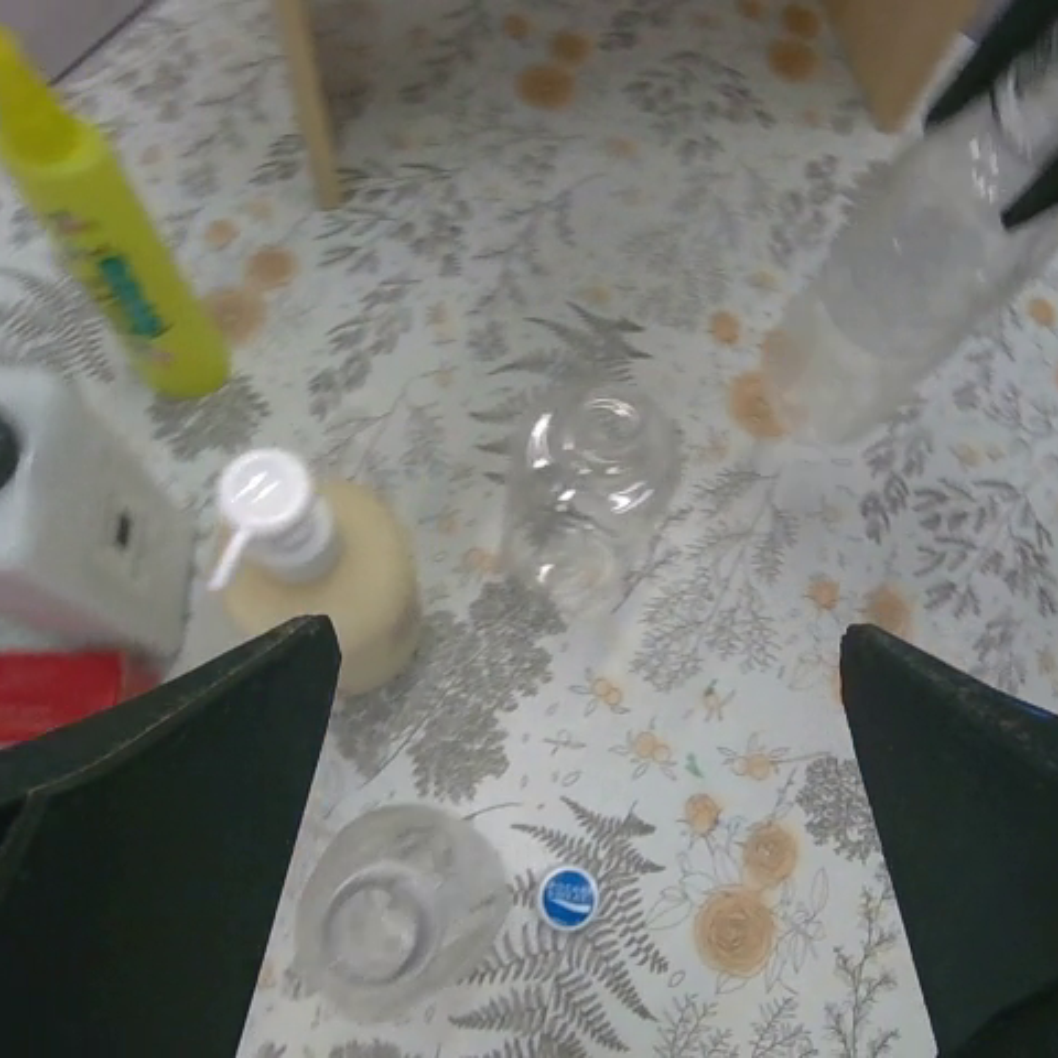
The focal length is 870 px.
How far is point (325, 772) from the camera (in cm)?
41.9
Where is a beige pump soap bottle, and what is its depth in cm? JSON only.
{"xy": [314, 545], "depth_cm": 29.9}
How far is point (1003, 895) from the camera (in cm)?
9.0
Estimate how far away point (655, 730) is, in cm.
44.7
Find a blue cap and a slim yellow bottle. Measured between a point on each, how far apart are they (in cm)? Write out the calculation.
Blue cap: at (569, 893), depth: about 40.2 cm
Slim yellow bottle: at (65, 170), depth: about 32.0 cm
Gap in the image plane: about 35.7 cm
Depth gap = 40.2 - 32.0 = 8.2 cm
Distance = sqrt(gap in the image plane^2 + depth gap^2) = sqrt(35.7^2 + 8.2^2) = 36.6 cm
